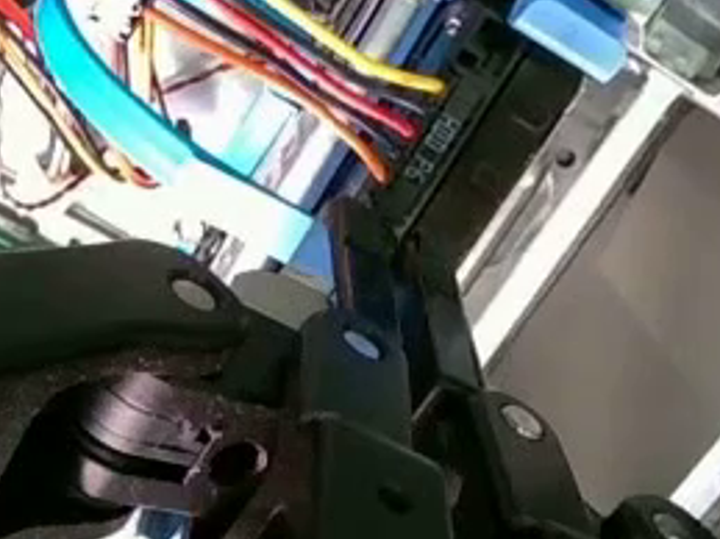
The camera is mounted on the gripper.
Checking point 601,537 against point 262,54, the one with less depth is point 601,537.
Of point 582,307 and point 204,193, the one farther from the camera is point 582,307.
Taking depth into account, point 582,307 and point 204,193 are 17.9cm apart.
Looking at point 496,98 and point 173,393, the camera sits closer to point 173,393.
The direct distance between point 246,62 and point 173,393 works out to 7.0cm.
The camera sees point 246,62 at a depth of 16.2cm.
